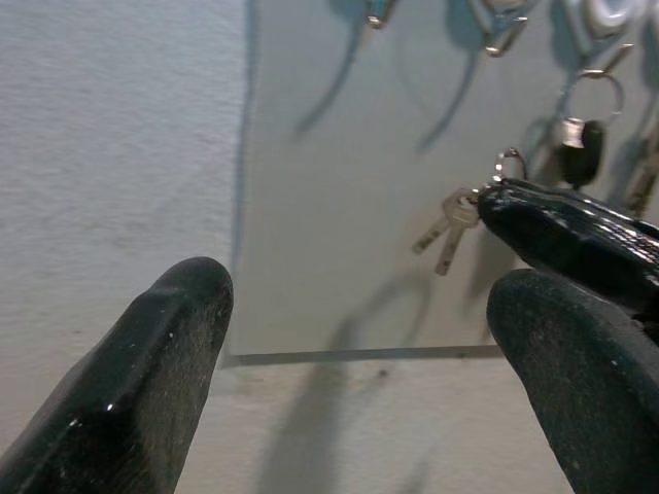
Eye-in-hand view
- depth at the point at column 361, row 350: 24.6 centimeters
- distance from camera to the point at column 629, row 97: 23.7 centimeters
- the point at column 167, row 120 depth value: 17.9 centimeters
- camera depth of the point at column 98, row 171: 17.7 centimeters
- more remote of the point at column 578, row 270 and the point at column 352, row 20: the point at column 352, row 20
